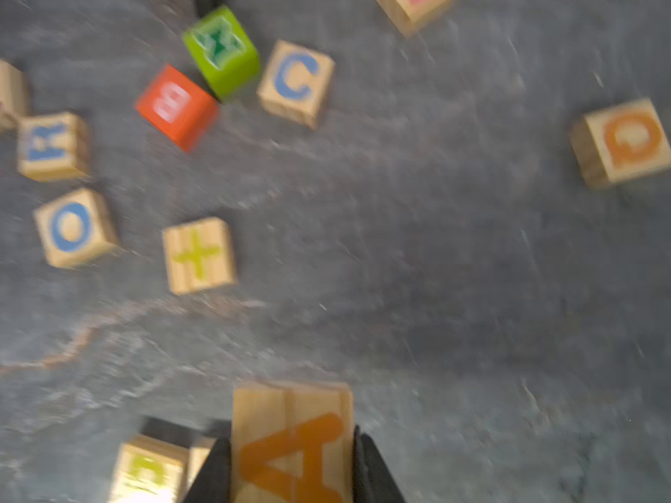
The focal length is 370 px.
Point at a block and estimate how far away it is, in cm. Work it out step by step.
Pixel: (293, 419)
Edge pixels: (231, 457), (351, 458)
Size in pixels = √((351 - 231)² + (458 - 457)²) = 120 px
Actual size ≈ 2.7 cm
Distance = focal length × actual size / size in pixels = 370 × 2.7 / 120 = 8.3 cm
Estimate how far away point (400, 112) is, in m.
0.195
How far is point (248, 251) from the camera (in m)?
0.192
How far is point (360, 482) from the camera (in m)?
0.082
